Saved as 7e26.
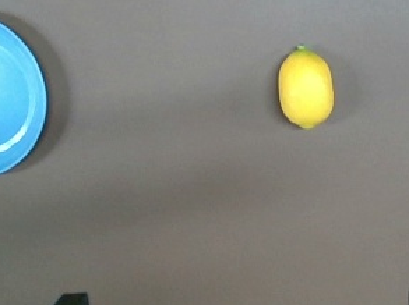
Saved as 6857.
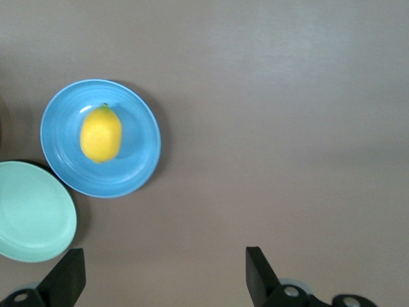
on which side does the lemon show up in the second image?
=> Left
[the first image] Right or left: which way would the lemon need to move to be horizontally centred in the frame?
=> Left
